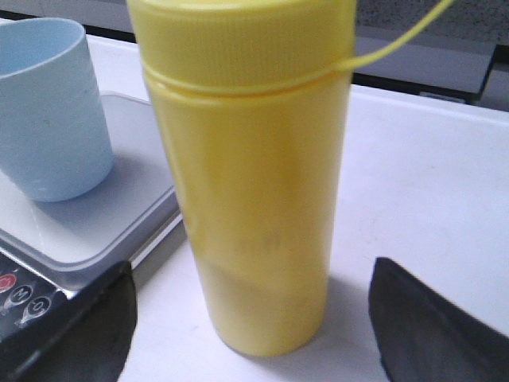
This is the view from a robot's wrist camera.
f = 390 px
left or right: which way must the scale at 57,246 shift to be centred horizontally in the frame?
right

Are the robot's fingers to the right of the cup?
yes

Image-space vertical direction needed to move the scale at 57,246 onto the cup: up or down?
up

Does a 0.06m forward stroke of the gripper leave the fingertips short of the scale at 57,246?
yes

